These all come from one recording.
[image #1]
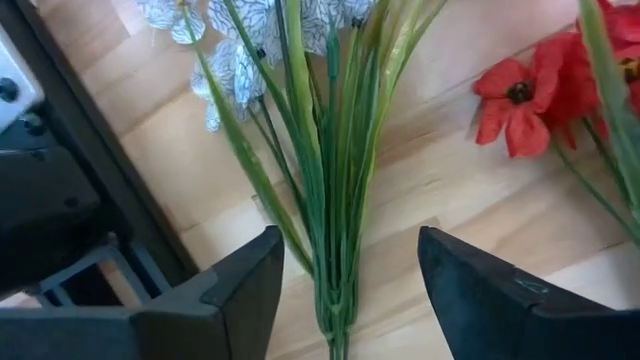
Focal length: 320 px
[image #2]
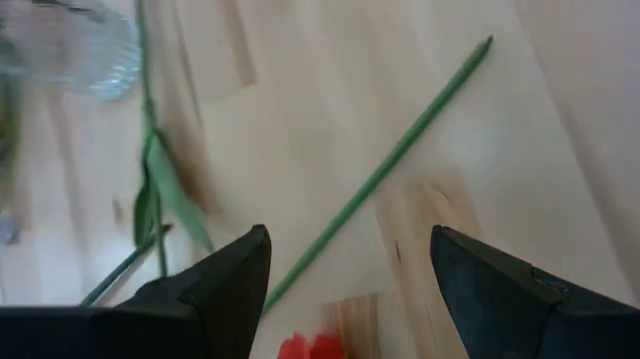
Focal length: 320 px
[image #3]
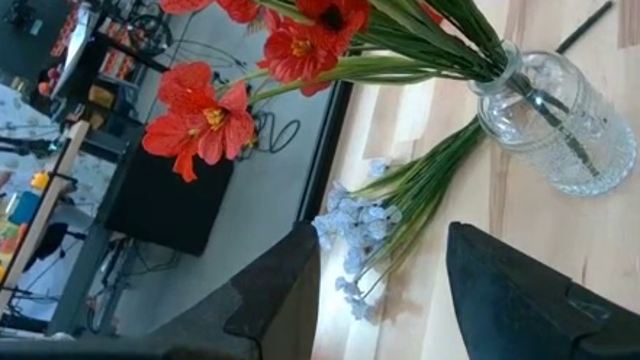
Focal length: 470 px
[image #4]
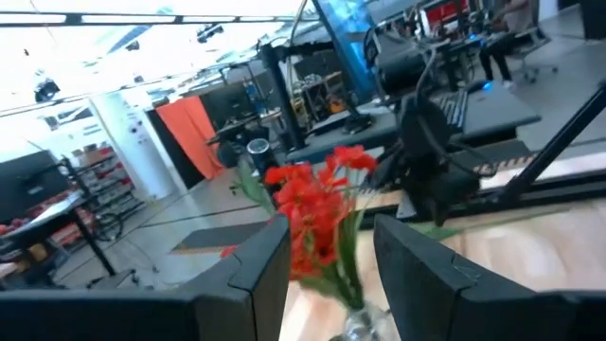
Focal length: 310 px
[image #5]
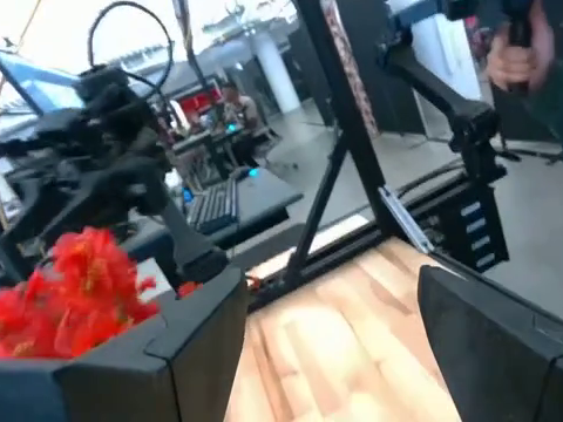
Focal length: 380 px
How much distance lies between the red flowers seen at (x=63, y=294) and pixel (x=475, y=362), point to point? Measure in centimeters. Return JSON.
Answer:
{"value_cm": 25.2}
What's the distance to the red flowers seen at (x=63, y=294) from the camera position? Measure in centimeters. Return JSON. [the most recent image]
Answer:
{"value_cm": 25.0}
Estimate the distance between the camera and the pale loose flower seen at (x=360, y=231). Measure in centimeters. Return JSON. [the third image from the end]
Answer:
{"value_cm": 43.7}
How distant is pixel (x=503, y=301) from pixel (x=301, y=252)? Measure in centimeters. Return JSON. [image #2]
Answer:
{"value_cm": 11.4}
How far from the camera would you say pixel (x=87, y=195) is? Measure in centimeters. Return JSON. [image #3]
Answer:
{"value_cm": 300.4}
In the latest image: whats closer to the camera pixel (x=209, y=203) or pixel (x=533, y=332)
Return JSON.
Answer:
{"value": "pixel (x=533, y=332)"}
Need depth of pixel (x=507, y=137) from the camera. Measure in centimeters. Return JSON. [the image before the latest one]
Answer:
{"value_cm": 88.3}
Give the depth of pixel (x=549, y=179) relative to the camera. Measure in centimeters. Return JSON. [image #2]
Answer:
{"value_cm": 13.4}
